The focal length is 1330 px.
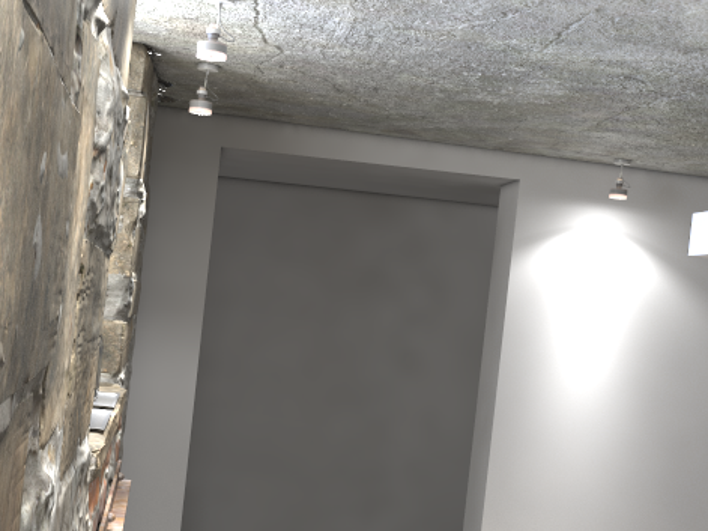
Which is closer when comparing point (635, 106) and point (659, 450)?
point (635, 106)

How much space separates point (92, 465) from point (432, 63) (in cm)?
194

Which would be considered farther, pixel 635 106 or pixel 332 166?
pixel 332 166

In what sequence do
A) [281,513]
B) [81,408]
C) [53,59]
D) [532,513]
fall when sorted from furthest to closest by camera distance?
[281,513] > [532,513] > [81,408] > [53,59]

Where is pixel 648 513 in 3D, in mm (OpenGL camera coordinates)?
(1308, -1100, -5845)

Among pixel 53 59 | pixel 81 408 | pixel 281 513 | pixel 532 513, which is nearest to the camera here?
pixel 53 59

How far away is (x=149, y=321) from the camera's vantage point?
5.56 meters

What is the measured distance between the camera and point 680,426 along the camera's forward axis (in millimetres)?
5875

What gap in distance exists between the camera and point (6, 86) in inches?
31.8

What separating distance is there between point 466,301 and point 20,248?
6.25 meters

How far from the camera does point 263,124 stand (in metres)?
5.64

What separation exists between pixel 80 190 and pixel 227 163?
470cm

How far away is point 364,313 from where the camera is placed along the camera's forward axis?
278 inches

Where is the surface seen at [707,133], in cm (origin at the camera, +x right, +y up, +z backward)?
(125, 47, -473)

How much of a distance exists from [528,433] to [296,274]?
1774mm

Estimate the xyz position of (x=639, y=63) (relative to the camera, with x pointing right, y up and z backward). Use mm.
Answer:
(787, 553, -3699)

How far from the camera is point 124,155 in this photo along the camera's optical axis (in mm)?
2479

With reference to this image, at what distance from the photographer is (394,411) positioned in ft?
23.2

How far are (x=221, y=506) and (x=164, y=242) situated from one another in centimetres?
192

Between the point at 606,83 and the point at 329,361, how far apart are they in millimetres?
3306

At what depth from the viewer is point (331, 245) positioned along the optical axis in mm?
7049

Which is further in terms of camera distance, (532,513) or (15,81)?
(532,513)

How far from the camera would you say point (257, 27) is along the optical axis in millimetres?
3813
